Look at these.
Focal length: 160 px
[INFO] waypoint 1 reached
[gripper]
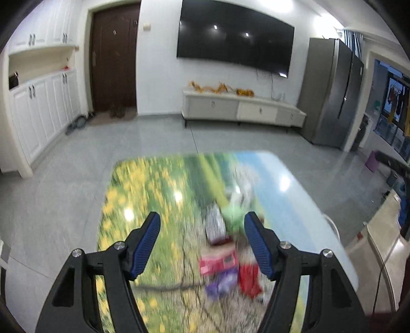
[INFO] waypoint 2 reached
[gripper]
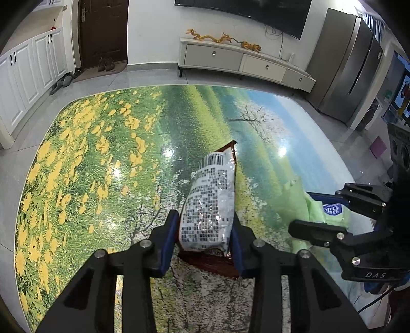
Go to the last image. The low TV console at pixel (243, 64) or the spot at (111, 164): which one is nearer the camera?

spot at (111, 164)

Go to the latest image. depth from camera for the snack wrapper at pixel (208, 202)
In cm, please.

10.8

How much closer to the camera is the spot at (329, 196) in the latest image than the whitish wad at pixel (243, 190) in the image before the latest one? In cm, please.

25.5

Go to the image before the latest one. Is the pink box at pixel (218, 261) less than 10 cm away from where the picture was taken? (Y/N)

N

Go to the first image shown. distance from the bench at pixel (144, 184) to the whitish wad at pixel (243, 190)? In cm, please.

25.9

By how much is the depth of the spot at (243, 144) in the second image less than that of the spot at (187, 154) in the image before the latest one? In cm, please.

117.0

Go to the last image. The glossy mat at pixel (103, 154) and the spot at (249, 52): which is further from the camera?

spot at (249, 52)

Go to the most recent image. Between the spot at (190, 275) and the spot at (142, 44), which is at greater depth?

spot at (142, 44)

